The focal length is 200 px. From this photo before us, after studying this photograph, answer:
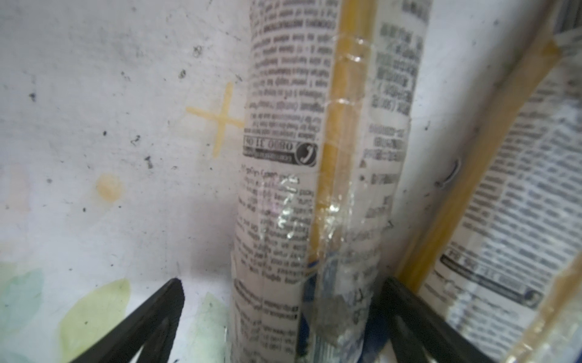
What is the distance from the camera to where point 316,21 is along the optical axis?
2.38 inches

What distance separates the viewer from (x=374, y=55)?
6.2 cm

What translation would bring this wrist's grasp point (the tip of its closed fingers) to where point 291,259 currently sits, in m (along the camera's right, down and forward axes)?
(0.004, -0.023, -0.022)

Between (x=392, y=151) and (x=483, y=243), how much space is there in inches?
1.87

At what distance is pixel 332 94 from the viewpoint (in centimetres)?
6.3

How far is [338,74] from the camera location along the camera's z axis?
62 mm

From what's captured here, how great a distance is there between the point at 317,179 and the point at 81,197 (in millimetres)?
113

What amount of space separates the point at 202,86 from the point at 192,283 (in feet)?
0.302

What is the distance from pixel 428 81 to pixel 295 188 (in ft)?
0.268

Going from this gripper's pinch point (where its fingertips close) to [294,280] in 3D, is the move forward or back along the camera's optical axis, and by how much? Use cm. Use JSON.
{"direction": "back", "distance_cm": 2.1}

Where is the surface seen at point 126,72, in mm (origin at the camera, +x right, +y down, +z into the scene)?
(-70, -43, 91)

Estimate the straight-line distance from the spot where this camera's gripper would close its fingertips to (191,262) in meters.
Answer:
0.048

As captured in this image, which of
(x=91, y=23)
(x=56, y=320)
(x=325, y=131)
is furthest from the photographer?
(x=56, y=320)

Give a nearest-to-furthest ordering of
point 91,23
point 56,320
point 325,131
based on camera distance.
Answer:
1. point 325,131
2. point 91,23
3. point 56,320

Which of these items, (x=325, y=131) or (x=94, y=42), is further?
(x=94, y=42)

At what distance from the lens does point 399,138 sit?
0.073m

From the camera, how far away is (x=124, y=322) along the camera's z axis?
68 millimetres

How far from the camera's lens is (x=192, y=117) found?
0.309 feet

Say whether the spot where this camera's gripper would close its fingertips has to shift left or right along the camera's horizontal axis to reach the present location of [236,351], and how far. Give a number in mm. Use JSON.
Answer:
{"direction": "left", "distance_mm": 19}

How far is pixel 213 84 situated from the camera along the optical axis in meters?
0.092

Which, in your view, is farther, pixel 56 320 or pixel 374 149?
pixel 56 320

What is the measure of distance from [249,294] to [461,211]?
9.1 cm

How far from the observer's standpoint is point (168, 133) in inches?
3.74

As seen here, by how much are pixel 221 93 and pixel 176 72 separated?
0.070 ft

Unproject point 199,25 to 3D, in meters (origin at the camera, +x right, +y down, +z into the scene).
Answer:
(-0.036, -0.061, 0.089)

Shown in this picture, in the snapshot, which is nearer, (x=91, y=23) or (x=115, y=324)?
(x=91, y=23)

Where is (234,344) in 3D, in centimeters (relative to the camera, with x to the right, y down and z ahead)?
(-2.1, 6.7, 8.7)
